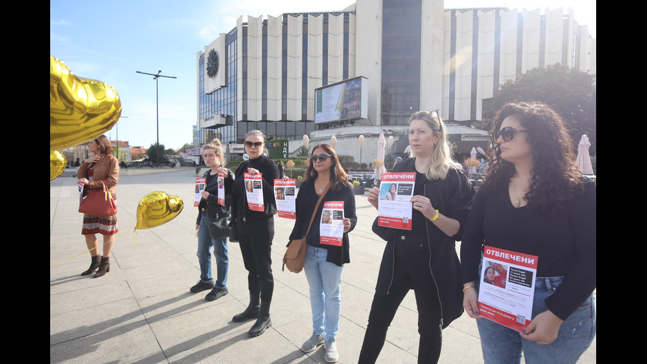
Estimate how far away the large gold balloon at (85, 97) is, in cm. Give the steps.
Opposite edges: (52, 55), (52, 151)
Actual size ≈ 39.2 cm
Apparent size = 151 − 55 = 96 px
Focal length ≈ 330 px
Distance from the camera = focal length × actual size / apparent size = 330 × 39.2 / 96 = 134.8 cm
